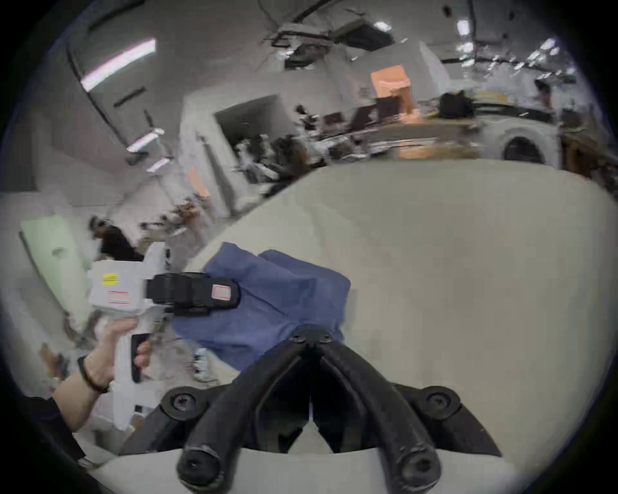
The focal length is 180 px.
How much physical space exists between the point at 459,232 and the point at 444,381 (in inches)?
11.41

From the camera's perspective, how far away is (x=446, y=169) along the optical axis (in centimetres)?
55.3

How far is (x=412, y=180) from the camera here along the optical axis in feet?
1.894

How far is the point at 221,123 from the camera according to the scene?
3.494 m

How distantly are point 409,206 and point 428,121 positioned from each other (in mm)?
786

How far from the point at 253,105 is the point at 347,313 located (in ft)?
16.835

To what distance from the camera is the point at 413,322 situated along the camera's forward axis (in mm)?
211

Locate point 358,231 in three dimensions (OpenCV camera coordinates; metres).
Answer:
(0.124, -0.040, 0.447)

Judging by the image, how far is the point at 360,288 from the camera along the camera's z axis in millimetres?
304

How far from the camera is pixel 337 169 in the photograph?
1172 millimetres

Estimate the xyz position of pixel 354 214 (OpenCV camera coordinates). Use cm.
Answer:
(13.4, -9.5, 52.4)

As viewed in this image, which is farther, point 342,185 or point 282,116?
point 282,116

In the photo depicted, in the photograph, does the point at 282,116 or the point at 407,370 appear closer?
the point at 407,370

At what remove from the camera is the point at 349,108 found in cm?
469.6

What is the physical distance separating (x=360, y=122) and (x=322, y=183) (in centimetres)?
53.2

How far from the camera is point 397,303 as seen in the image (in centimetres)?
24.8

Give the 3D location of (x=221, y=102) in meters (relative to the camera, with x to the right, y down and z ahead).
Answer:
(-2.011, -3.362, 3.036)

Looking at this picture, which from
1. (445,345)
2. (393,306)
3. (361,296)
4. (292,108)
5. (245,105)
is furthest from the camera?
(292,108)

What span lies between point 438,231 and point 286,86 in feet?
18.362

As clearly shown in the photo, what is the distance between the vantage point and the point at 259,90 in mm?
3403

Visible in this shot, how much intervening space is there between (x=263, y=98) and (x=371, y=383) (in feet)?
17.039

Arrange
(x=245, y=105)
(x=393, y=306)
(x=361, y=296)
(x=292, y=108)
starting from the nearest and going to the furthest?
(x=393, y=306) < (x=361, y=296) < (x=245, y=105) < (x=292, y=108)

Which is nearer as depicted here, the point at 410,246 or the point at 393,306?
the point at 393,306
